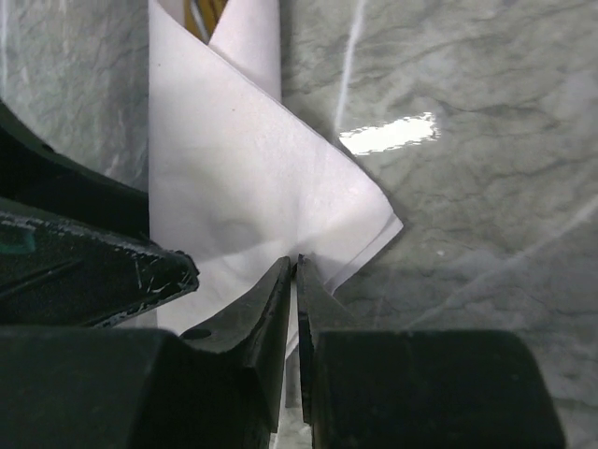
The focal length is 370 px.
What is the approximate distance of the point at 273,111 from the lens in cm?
14.0

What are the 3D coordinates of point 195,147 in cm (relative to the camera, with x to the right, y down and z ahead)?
(-4.6, -3.1, 15.3)

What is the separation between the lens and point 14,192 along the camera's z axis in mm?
154

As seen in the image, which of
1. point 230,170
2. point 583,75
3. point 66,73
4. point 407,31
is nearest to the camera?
point 583,75

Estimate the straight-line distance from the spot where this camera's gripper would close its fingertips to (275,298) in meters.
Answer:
0.041

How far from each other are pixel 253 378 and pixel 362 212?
73 millimetres

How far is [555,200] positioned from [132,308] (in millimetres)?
136

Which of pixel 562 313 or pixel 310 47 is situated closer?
pixel 562 313

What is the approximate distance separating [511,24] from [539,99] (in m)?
0.023

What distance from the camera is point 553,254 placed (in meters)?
0.108

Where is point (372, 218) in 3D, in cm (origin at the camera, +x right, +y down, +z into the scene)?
(2.3, -0.1, 13.1)

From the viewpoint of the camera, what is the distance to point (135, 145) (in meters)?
0.195

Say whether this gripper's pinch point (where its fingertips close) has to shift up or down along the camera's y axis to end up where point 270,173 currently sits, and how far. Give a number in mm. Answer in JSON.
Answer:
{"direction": "up", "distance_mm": 38}

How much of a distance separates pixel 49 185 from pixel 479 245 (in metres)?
0.172

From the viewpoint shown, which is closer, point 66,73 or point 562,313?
point 562,313

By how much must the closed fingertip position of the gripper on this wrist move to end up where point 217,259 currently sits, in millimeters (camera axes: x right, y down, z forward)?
(-33, -2, 11)

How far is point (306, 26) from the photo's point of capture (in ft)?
0.443

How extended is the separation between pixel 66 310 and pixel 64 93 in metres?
0.165

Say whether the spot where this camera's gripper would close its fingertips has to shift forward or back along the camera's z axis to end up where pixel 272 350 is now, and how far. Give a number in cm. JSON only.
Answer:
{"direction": "back", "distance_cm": 4.2}

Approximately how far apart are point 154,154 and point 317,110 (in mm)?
75

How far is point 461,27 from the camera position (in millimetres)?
110

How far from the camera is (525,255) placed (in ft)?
0.365

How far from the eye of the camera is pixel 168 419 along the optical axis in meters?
0.041

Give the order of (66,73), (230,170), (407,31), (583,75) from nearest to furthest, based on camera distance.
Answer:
(583,75) → (407,31) → (230,170) → (66,73)

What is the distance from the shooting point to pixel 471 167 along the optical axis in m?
0.115

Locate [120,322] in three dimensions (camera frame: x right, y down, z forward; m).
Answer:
(-0.063, 0.034, 0.123)

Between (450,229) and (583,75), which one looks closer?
(583,75)
